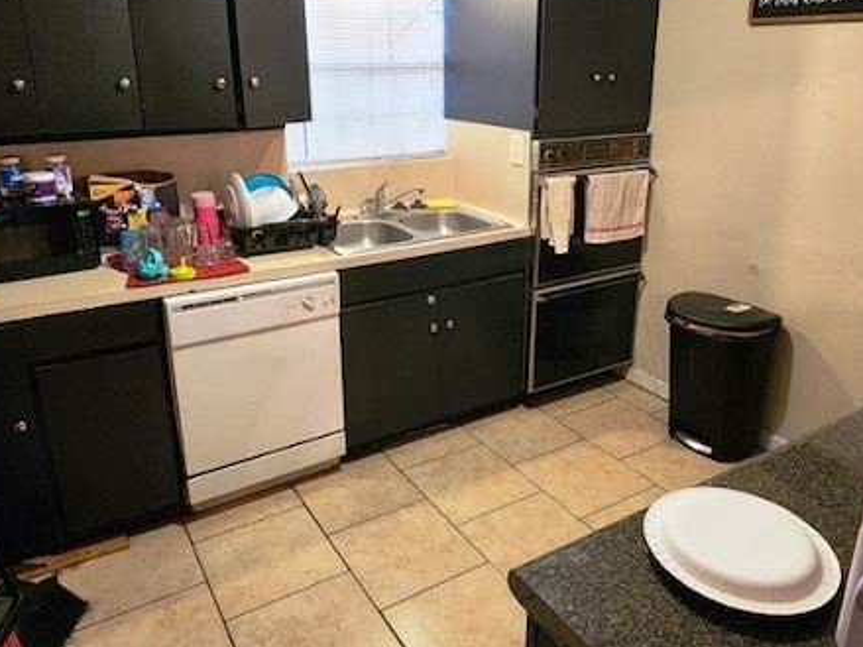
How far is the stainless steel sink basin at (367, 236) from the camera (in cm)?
310.9
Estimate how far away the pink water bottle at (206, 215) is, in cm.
252.3
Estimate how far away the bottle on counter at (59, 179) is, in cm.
229.1
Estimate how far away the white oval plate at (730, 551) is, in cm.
94.2
